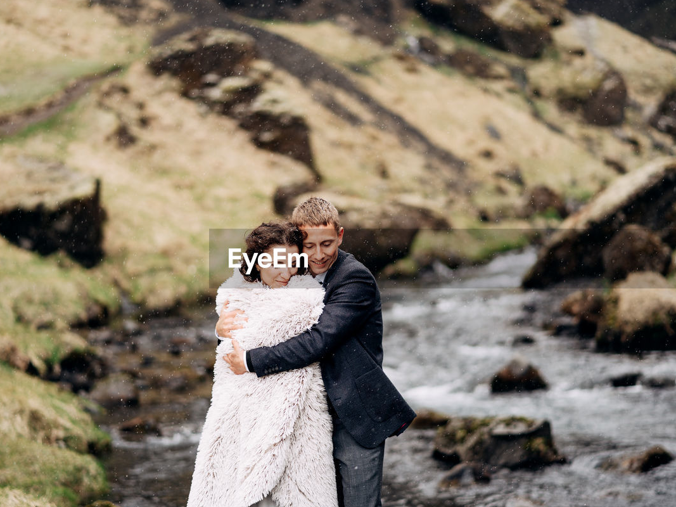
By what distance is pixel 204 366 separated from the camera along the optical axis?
13156 millimetres

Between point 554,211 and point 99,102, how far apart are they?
20.1 m

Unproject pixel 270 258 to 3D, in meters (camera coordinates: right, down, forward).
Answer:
(-0.32, 0.03, 3.34)

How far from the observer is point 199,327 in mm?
16752

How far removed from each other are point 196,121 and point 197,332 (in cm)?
1699

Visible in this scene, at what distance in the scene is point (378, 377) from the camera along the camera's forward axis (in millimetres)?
3371

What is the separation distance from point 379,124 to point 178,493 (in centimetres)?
3139

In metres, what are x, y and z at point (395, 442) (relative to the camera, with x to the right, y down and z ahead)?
(0.75, 2.45, 9.13)

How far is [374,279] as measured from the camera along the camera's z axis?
334 centimetres

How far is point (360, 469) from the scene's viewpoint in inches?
132

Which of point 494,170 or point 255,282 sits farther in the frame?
point 494,170

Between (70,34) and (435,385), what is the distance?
30.5 meters

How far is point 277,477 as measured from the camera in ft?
10.4

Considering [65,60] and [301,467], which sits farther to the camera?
[65,60]

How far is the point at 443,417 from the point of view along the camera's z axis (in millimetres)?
9641

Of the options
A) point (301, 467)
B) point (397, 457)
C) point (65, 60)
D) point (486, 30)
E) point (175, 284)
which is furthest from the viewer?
point (486, 30)

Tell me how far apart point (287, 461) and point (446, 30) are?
5145cm

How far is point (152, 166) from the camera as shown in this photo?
2690 centimetres

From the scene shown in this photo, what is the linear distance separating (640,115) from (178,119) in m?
32.6

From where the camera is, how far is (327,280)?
348 centimetres

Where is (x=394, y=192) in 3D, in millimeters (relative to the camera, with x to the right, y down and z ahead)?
(2466, -2674, 30843)

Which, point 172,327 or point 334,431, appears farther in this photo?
point 172,327

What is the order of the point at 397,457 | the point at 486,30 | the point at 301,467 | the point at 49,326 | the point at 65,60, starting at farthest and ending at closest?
1. the point at 486,30
2. the point at 65,60
3. the point at 49,326
4. the point at 397,457
5. the point at 301,467
